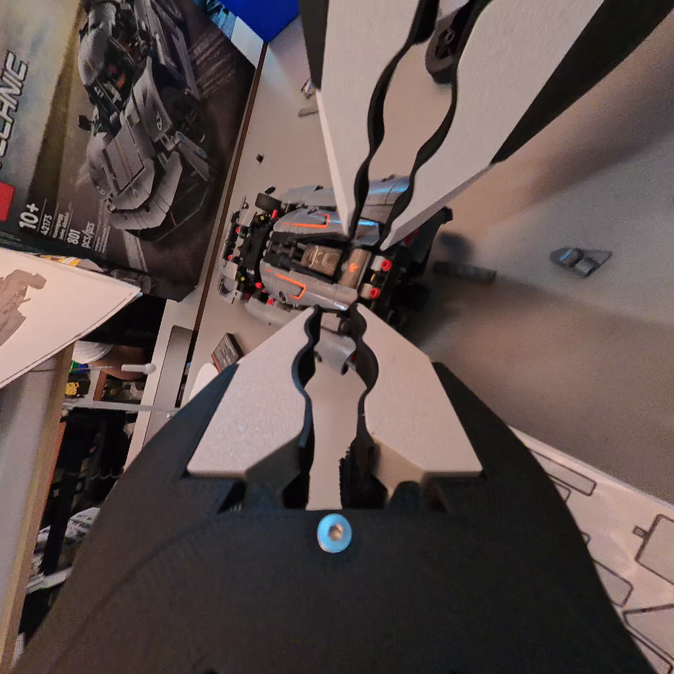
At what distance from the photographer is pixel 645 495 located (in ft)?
0.400

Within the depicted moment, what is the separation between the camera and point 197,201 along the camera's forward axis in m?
0.449

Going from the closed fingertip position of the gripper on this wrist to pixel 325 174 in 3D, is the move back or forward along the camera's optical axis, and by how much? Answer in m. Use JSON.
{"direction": "forward", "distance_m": 0.153}

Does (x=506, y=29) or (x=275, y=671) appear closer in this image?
(x=275, y=671)

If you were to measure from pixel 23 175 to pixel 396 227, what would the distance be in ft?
1.442

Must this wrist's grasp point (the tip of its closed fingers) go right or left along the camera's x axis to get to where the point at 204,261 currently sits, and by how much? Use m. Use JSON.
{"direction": "left", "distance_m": 0.222}

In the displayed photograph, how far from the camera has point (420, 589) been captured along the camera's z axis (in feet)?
0.141

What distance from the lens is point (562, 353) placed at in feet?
0.489

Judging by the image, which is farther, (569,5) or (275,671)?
(569,5)

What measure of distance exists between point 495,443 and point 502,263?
0.472 feet

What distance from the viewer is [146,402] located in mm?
533

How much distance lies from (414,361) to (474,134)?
7.6 cm

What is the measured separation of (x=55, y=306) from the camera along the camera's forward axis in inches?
10.37

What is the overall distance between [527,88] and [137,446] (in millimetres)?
675

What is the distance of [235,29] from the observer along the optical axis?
568 millimetres

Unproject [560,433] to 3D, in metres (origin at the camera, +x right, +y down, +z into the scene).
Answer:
(0.114, 0.049, 0.144)

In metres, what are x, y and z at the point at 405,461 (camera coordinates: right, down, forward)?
(0.016, 0.028, 0.065)

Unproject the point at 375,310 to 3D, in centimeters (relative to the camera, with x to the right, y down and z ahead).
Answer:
(2.2, -1.5, 15.9)

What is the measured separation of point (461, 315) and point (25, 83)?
50.2 cm

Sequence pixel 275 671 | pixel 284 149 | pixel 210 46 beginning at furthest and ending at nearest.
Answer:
pixel 210 46
pixel 284 149
pixel 275 671

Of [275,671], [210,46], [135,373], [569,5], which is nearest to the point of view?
[275,671]

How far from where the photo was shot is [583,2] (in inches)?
2.54

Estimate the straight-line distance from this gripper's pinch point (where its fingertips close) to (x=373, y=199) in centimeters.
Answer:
7.2

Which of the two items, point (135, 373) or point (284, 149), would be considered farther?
point (135, 373)

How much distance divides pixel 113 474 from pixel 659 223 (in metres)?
2.103

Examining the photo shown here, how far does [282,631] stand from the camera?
0.129ft

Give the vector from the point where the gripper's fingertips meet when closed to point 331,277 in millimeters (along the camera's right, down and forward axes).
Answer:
(-4, -21, 20)
